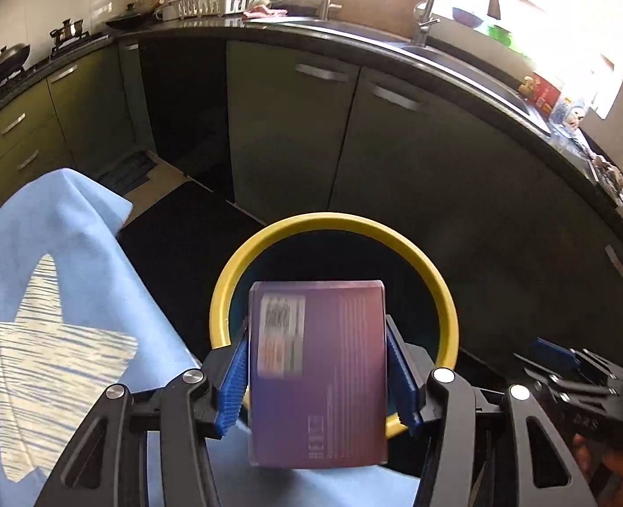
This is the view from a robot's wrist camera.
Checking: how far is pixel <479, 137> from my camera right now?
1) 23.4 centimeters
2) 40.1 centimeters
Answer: 2
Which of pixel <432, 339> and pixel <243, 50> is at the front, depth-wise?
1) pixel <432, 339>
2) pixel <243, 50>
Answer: 1
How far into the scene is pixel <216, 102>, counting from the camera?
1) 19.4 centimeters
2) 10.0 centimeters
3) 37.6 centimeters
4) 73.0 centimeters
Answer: 4
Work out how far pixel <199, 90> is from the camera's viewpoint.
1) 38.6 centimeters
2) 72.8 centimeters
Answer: 2
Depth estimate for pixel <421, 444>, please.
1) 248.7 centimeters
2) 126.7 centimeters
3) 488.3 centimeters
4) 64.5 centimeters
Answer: 4
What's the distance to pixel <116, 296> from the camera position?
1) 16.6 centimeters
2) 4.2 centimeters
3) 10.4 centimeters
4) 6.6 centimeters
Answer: 1
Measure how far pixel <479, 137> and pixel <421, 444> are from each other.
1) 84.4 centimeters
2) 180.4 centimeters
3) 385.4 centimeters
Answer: 1
